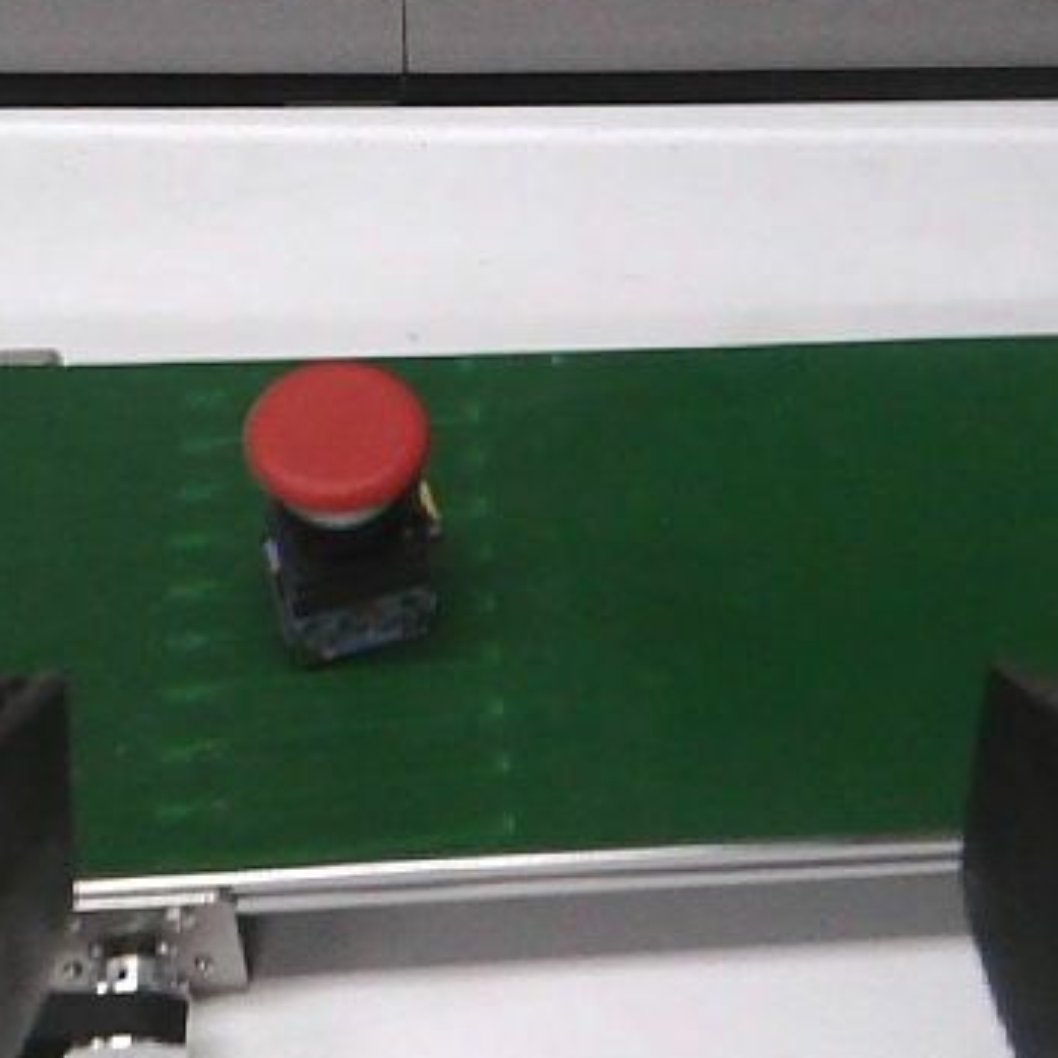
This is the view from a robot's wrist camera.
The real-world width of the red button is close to 0.038 m.
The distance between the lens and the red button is 0.310 m.
